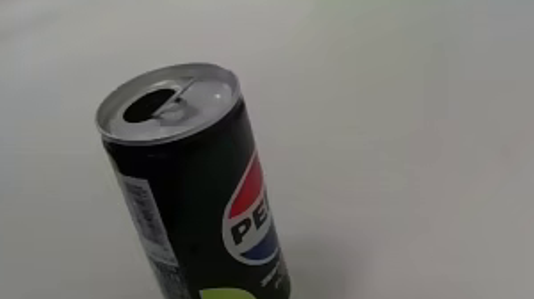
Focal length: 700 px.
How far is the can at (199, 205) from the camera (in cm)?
25.2
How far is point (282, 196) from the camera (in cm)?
36.1
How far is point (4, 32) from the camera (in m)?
0.621
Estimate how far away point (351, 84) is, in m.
0.446
